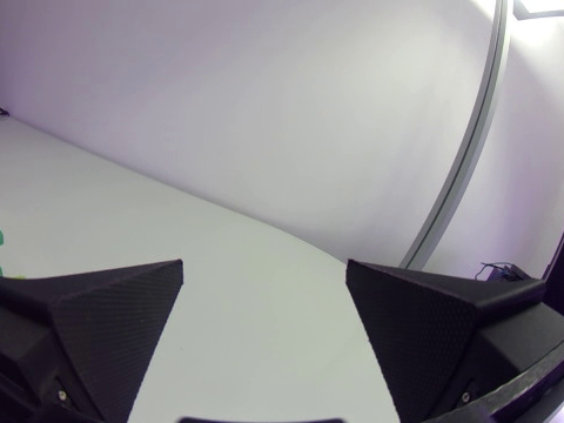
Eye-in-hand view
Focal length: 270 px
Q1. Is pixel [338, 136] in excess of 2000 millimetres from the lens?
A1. no

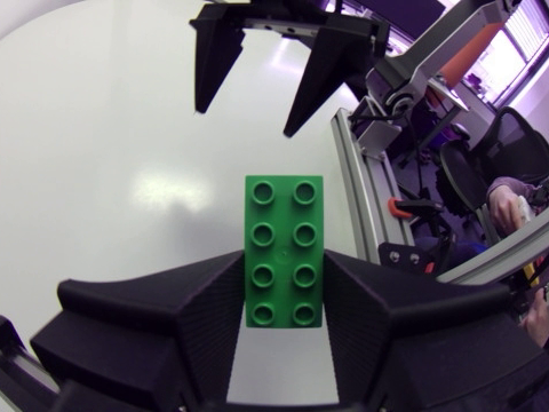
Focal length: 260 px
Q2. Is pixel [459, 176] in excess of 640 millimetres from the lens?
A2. yes

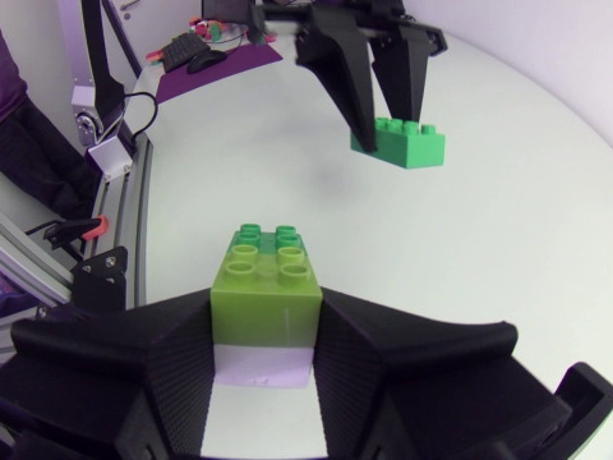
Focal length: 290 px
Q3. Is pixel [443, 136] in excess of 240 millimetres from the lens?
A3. no

